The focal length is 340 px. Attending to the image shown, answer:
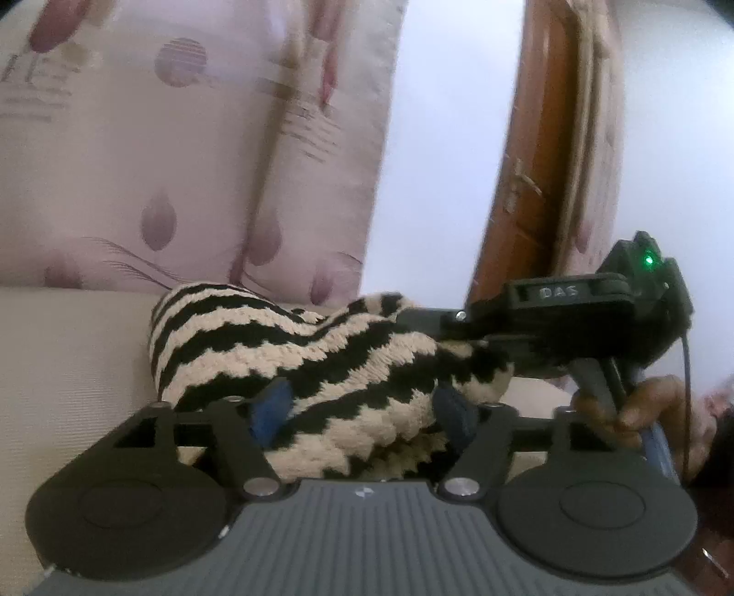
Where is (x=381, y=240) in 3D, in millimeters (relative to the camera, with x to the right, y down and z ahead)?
(41, -141, 681)

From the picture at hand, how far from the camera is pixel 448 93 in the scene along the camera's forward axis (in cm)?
64.8

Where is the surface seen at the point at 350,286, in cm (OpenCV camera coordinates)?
(-2.1, -4.5, 66.3)

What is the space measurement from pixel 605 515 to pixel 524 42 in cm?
124.3

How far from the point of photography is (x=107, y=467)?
0.05 meters

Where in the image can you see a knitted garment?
[285, 349]

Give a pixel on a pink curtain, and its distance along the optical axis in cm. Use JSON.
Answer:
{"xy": [184, 161], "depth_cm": 39.0}

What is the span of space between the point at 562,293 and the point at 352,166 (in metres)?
0.47

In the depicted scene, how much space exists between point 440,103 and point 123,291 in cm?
70.9

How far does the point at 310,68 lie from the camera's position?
0.39 m

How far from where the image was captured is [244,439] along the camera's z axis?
7.7 cm

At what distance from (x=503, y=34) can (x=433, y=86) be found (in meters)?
0.42

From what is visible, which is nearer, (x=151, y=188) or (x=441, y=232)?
(x=151, y=188)

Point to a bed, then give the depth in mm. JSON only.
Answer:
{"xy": [69, 349], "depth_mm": 214}

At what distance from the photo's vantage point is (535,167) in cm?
96.0

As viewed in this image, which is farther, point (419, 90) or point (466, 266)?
point (466, 266)

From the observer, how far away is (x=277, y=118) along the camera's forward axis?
442 mm

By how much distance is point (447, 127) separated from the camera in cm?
68.3

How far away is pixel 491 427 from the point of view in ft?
0.27

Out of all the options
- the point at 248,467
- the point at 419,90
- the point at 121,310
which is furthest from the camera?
the point at 419,90
